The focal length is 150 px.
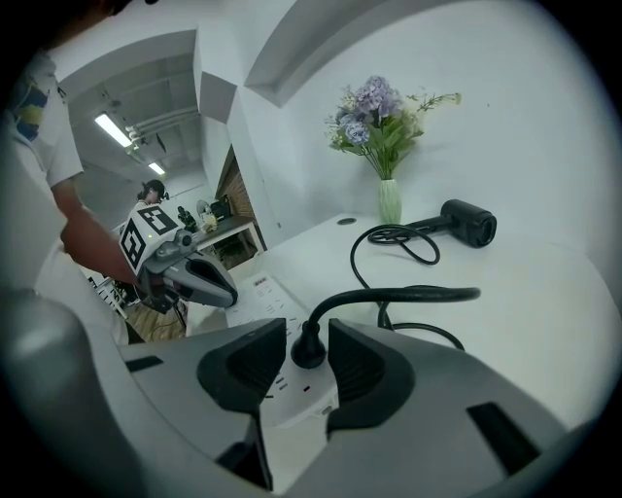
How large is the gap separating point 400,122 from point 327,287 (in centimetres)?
33.5

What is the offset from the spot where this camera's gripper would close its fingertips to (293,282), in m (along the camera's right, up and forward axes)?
(-0.027, -0.017, 0.167)

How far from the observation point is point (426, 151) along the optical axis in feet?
0.922

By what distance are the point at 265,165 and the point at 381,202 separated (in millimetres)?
586

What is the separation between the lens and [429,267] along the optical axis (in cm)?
20.7

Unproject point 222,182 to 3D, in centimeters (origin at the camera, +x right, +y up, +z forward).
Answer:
(-188.1, 134.6, 269.0)

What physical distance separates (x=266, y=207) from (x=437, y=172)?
0.768 meters

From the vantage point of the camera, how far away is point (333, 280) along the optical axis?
25.0cm

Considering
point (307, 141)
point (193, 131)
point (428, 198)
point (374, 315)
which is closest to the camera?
point (374, 315)

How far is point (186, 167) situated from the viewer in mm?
3600

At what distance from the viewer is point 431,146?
0.873 ft

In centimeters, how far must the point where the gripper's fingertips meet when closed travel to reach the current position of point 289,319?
6.3

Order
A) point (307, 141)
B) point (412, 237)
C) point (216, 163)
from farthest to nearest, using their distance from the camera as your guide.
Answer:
point (216, 163)
point (307, 141)
point (412, 237)

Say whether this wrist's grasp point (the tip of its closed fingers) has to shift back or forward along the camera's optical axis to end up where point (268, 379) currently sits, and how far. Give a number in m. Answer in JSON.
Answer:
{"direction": "back", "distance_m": 0.034}

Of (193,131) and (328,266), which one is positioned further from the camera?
(193,131)

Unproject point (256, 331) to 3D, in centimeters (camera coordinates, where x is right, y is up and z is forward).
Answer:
(-3.3, -5.2, 7.8)

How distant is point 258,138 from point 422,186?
719mm

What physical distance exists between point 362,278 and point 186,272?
0.894 feet

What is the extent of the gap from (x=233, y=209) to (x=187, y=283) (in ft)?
10.948

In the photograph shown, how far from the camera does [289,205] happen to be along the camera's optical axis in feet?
2.513

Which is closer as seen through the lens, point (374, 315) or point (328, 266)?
point (374, 315)

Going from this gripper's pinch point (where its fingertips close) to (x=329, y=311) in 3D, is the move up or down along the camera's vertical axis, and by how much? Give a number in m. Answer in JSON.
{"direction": "down", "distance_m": 0.036}

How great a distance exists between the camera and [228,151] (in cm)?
122.9

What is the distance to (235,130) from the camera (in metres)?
0.704

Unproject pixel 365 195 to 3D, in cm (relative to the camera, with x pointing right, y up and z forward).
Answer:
(20.0, 18.2, 50.1)

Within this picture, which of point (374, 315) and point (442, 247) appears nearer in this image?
point (374, 315)

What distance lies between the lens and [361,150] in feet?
0.898
